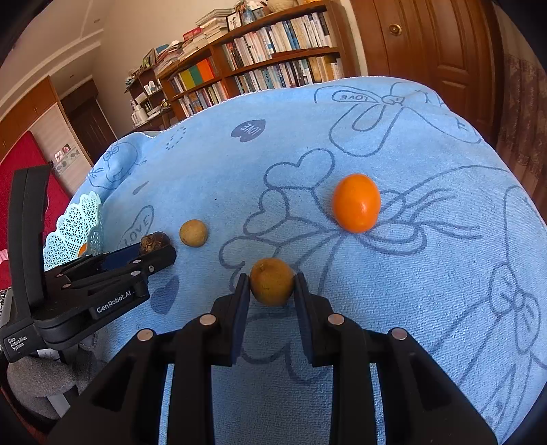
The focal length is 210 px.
Compute the depth of the orange near (356, 196) in camera coordinates.
Options: 6.9 cm | 24.3 cm | 12.9 cm | 45.7 cm
Answer: 12.9 cm
Is the breadth of the small tan fruit near (272, 278) smaller than 1 cm?
Options: Yes | No
Answer: No
